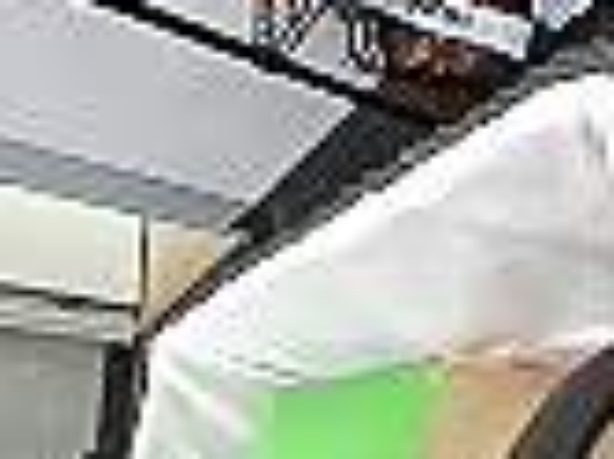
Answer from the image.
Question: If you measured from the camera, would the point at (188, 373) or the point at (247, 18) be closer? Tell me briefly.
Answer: the point at (188, 373)

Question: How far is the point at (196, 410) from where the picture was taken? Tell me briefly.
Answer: Close to 0.45 metres.

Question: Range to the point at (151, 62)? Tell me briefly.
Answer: Close to 1.54 metres.

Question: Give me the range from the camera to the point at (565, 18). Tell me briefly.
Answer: It's 0.96 metres away.

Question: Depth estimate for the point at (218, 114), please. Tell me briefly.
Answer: Roughly 1.71 metres.

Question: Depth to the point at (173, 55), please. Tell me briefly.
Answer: It's 1.53 metres away.

